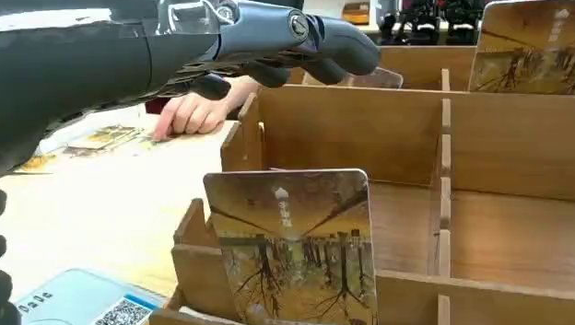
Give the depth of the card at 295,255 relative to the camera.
~131 mm
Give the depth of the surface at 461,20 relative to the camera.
~1958 mm
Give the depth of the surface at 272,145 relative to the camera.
~228 mm
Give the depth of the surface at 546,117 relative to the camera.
~181 mm
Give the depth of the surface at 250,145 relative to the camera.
~213 mm
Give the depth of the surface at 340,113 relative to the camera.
~209 mm
